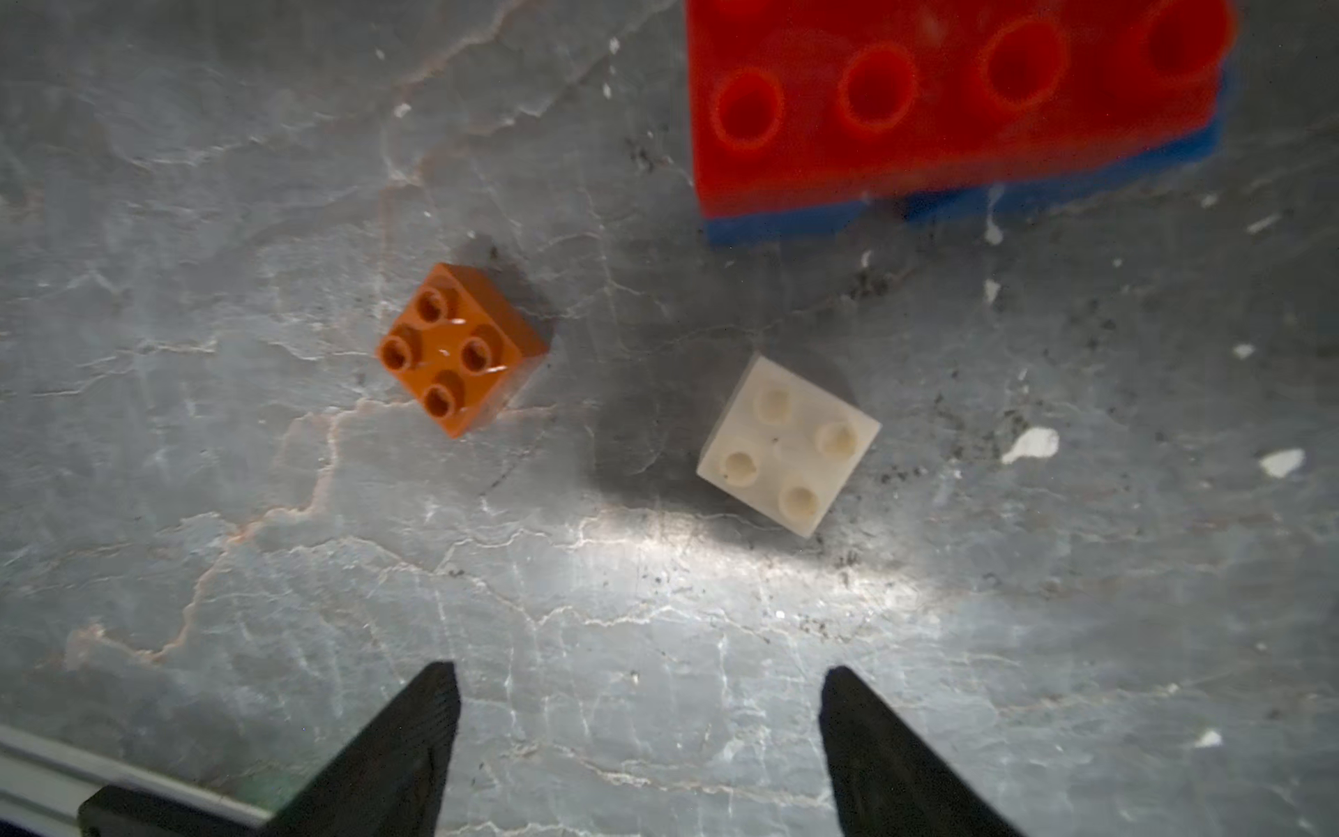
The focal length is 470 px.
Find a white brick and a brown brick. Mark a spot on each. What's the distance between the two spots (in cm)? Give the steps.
White brick: at (789, 442), depth ≈ 10.7 cm
Brown brick: at (459, 347), depth ≈ 11.8 cm
Difference in the image plane ≈ 8.2 cm
Depth difference = 11.8 - 10.7 = 1.1 cm
Straight-line distance = √(difference in the image plane² + depth difference²) = √(8.2² + 1.1²) = 8.3 cm
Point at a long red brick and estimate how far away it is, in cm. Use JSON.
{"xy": [941, 93], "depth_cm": 6.0}
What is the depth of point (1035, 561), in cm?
12.3
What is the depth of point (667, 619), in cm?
14.5
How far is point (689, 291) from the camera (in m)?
0.12
